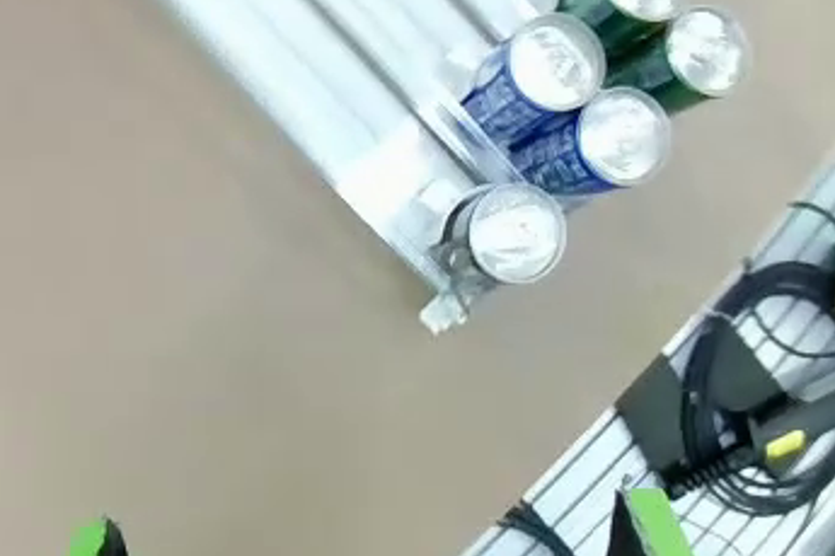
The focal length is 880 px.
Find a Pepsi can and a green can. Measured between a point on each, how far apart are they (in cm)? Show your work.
Pepsi can: at (540, 71), depth ≈ 43.0 cm
Green can: at (693, 64), depth ≈ 43.4 cm
Difference across the image ≈ 9.1 cm
Depth difference = 43.4 - 43.0 = 0.4 cm
Distance = sqrt(difference across the image^2 + depth difference^2) = sqrt(9.1^2 + 0.4^2) = 9.1 cm
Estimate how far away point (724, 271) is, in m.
0.58
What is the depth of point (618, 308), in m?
0.58
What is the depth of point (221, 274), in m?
0.56
